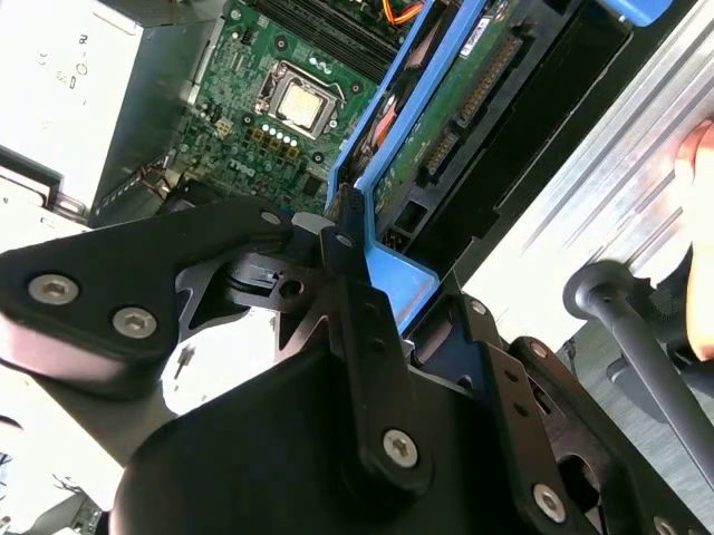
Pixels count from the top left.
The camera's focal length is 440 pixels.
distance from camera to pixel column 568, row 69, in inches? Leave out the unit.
4.6
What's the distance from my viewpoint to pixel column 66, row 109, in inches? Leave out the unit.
10.8
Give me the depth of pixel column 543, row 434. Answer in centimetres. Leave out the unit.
8.4
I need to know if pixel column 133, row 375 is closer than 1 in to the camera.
Nope.
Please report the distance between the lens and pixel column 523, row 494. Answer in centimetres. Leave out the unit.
6.8
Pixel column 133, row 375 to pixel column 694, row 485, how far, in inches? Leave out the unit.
111.1
